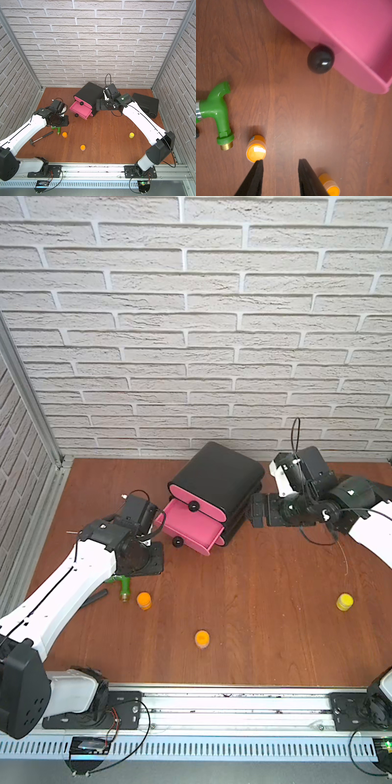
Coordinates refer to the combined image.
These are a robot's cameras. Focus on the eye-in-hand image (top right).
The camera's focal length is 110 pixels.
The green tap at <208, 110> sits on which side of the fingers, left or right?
Left

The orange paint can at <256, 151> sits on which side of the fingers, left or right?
Left

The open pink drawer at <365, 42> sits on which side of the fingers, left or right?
Right

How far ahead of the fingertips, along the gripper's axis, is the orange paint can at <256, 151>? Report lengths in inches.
2.6 inches

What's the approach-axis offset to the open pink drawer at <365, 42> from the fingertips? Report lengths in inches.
3.6 inches

